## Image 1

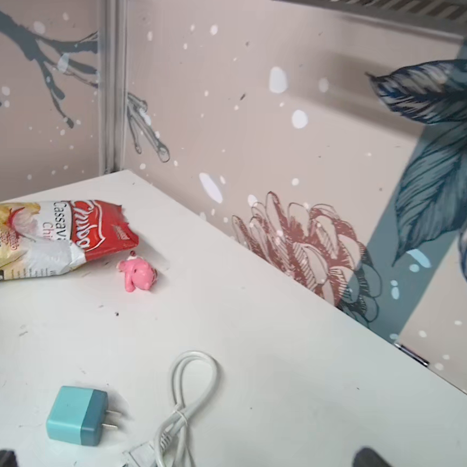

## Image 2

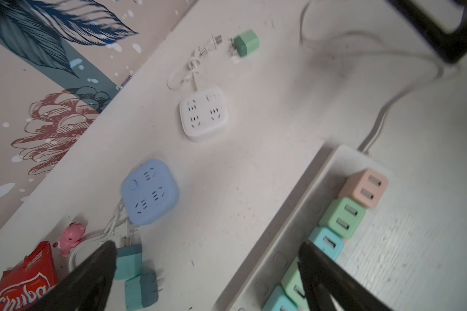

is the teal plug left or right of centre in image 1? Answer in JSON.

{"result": "left"}

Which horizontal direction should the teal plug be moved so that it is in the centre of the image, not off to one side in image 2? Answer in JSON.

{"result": "right"}

